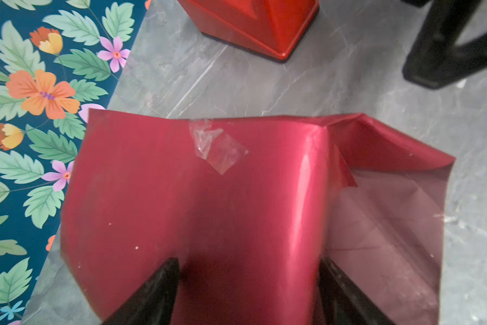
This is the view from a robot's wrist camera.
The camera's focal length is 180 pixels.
**Question:** i need the depth for the glossy red wrapping paper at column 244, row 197
Reply in plain English.
**Answer:** I'd estimate 8 cm.

**Question:** What would it take, sideways and vertically, for the arm to point at the glossy red wrapping paper? Reply in plain English.
**Answer:** 0 cm to the left and 4 cm up.

